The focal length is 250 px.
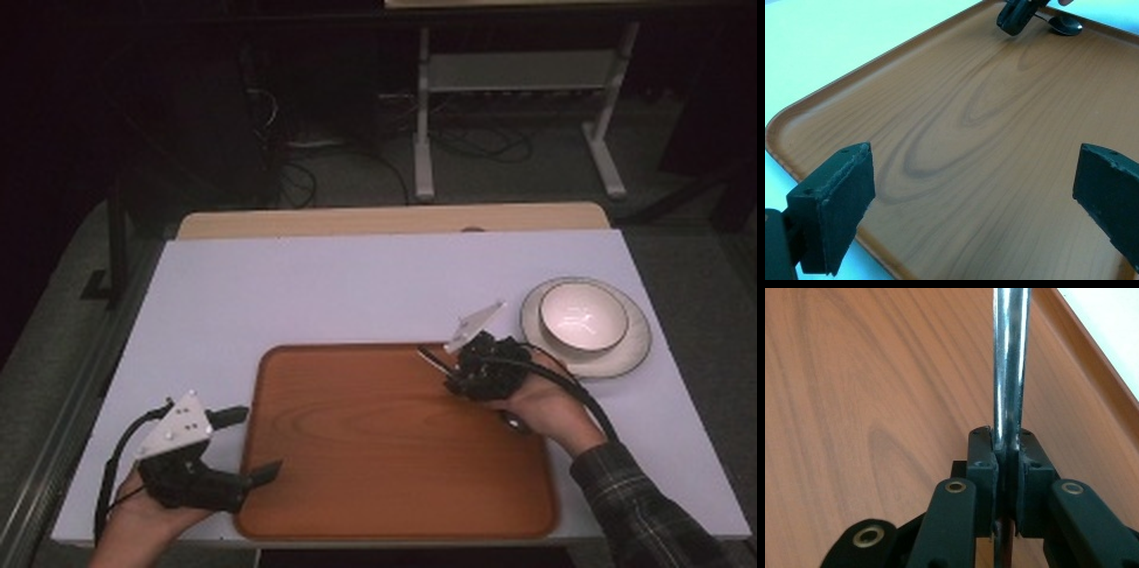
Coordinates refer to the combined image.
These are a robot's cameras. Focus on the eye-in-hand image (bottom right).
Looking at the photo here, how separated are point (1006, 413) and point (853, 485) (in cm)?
8.3

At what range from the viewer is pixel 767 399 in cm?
13.5

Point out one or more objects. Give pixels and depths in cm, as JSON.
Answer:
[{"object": "spoon", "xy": [1009, 364], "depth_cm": 6.6}]

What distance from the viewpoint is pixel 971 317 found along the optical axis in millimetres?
142

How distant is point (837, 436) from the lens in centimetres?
12.8

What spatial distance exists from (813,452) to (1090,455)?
133mm

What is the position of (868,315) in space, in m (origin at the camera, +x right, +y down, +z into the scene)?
(-0.046, -0.063, 0.146)

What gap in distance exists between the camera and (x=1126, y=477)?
4.46 inches

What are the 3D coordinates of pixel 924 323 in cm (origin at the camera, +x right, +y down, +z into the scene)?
(-1.5, -5.8, 14.3)

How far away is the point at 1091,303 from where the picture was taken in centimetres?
14.4

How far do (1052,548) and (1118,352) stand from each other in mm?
122

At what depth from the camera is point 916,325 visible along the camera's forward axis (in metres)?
0.143

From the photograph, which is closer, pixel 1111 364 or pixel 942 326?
pixel 1111 364

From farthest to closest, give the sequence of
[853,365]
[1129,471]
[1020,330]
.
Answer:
[853,365]
[1129,471]
[1020,330]

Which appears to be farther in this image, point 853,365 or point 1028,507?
point 853,365

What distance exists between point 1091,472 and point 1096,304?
0.102m

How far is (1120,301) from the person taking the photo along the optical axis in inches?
5.68

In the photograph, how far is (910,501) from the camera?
117 millimetres
